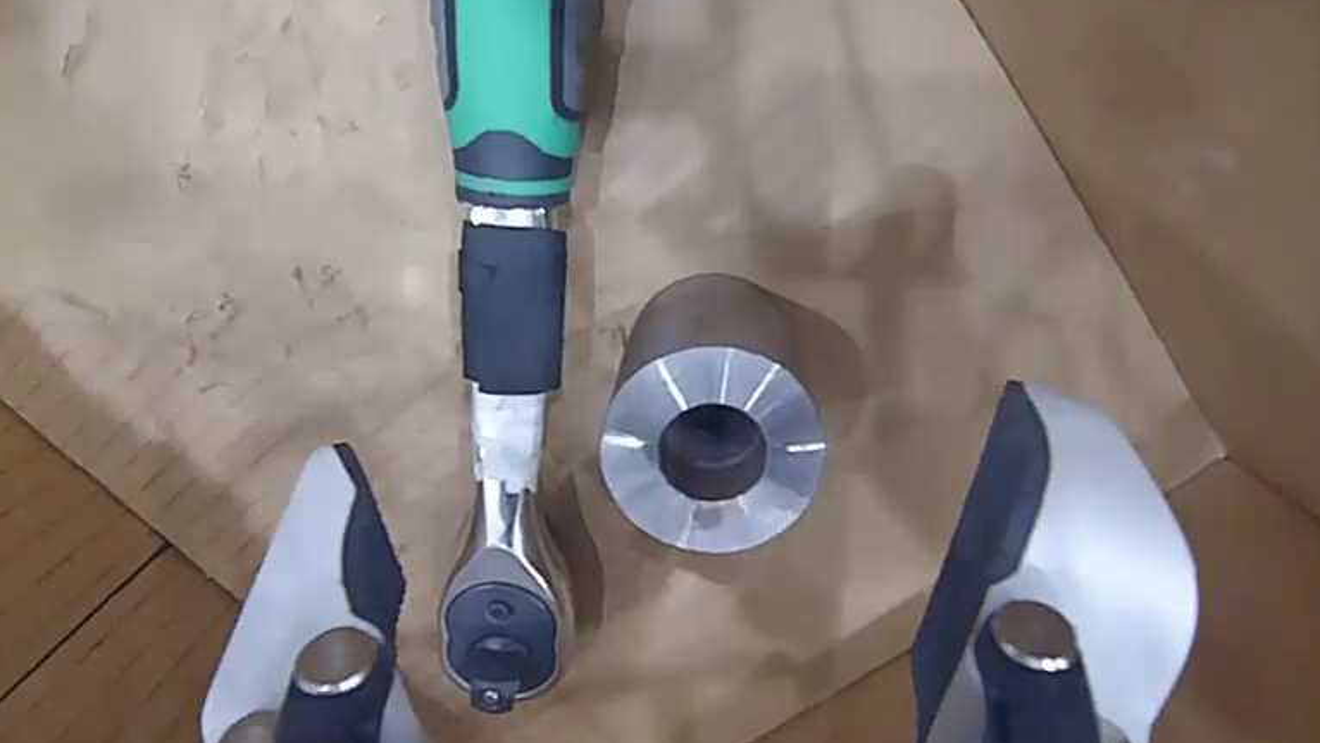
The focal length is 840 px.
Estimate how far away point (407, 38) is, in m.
0.158
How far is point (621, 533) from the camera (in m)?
0.207
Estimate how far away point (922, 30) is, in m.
0.159
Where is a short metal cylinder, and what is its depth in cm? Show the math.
Location: (710, 435)
Endpoints: (618, 385), (825, 448)
Span in the image = √((825 - 618)² + (448 - 385)²) = 216 px
Physical span ≈ 3.8 cm
Depth = focal length × physical span / span in the image = 840 × 3.8 / 216 = 14.8 cm
